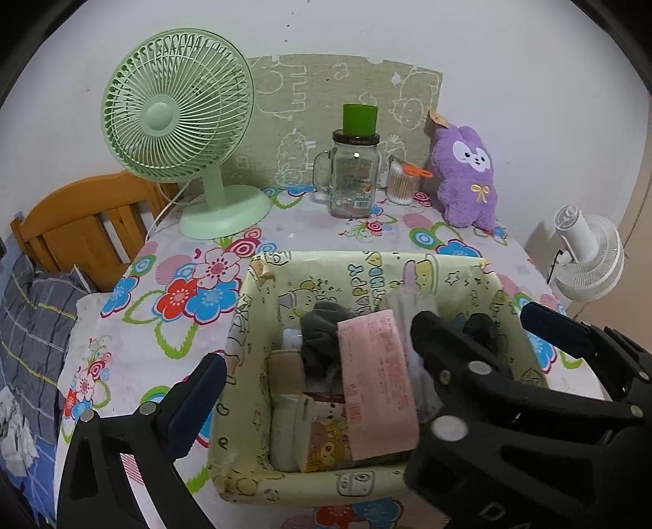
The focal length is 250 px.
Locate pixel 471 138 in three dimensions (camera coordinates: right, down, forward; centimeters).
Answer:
(28.8, -29.4, 38.1)

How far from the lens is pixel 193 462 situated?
5.80 inches

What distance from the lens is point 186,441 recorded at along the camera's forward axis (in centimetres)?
6.5

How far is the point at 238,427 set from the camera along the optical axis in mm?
105

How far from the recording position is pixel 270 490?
0.075 metres

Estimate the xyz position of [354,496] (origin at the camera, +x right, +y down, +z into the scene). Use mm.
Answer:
(11, 86, 75)

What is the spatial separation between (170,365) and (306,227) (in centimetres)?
27.6

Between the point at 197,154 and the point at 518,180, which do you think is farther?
the point at 518,180

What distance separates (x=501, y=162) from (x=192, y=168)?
25.36 inches

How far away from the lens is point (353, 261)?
18.1 cm

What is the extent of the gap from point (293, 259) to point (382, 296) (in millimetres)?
78

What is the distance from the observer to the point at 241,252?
1.112ft

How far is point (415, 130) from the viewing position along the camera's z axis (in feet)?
1.377

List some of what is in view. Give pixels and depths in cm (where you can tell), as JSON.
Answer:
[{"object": "crowded paper-lined box", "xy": [261, 309], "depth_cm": 16.9}, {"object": "purple plush rabbit", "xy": [467, 174], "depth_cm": 37.0}, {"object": "glass jar", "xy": [352, 179]}]

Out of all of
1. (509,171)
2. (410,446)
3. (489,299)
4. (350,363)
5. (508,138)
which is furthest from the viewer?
(509,171)

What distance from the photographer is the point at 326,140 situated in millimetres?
436

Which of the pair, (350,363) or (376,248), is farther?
(376,248)

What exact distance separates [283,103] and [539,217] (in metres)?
0.778
